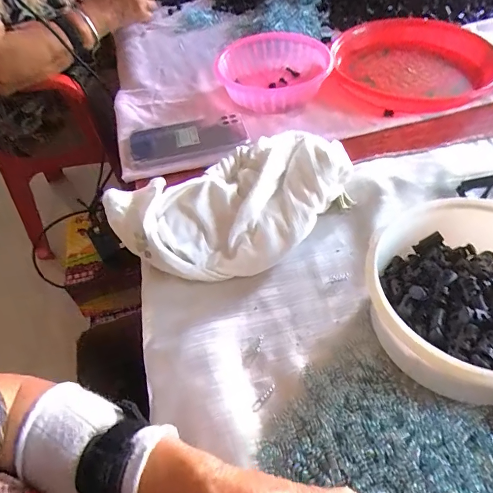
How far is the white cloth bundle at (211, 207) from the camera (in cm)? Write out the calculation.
Endpoints: (124, 245), (353, 166)
Actual span ~ 26.6 cm
Apparent span = sqrt((353 - 124)**2 + (245 - 166)**2) = 242 px
Focal length ~ 390 px
Depth = focal length * actual span / apparent span = 390 * 26.6 / 242 = 42.9 cm
